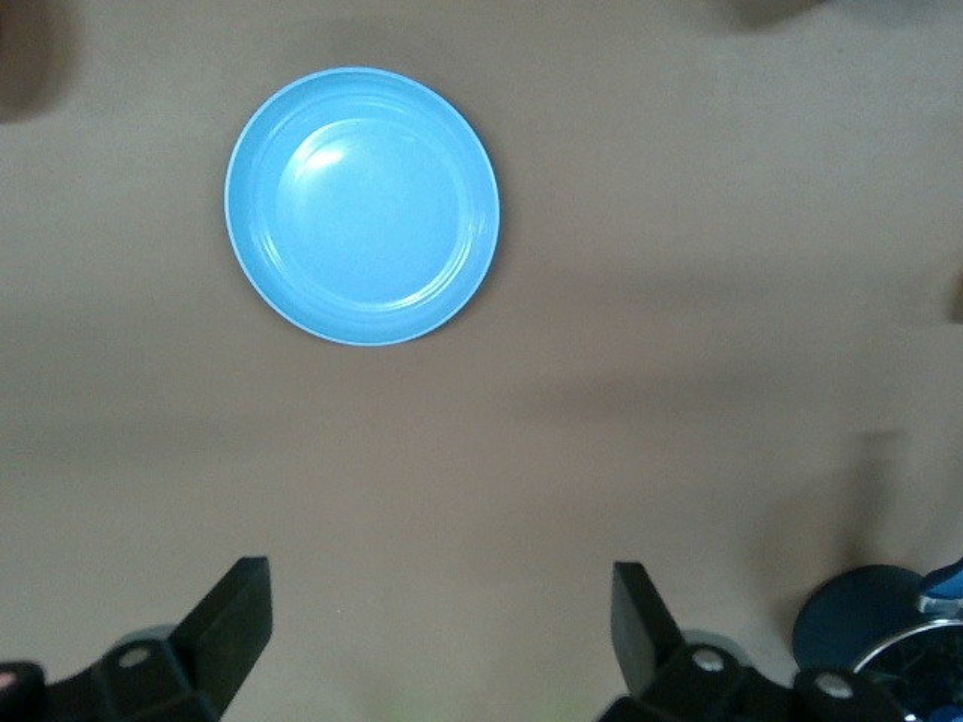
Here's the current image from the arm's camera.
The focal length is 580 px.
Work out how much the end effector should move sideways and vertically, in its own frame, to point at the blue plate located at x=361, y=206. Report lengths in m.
0.081 meters left / 0.146 meters up

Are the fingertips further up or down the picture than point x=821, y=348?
Down

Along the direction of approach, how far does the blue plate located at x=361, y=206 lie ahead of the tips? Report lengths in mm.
Roughly 302 millimeters

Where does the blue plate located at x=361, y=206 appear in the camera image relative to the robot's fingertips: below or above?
Above

